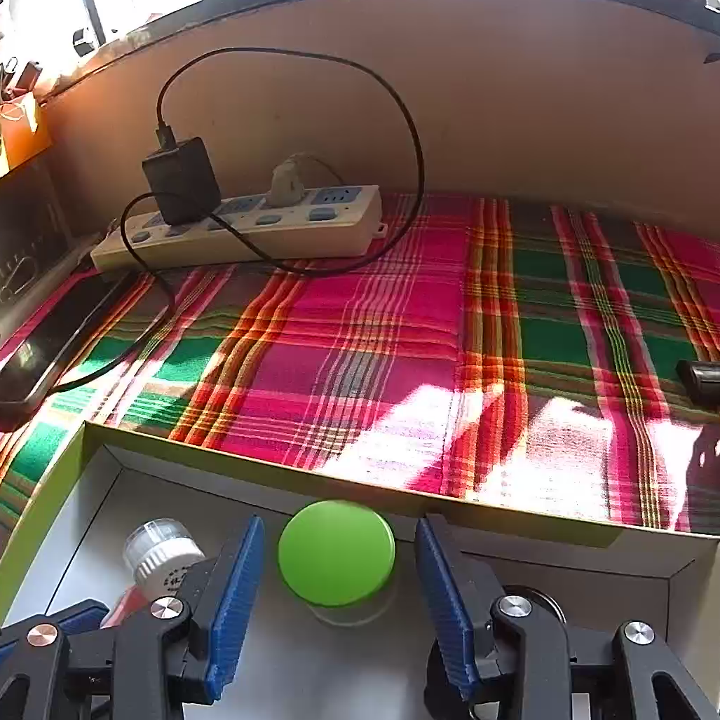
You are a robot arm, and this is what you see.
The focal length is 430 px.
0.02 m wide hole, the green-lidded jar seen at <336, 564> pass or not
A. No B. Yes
A
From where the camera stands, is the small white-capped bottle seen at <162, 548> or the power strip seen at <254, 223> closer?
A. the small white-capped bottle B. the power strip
A
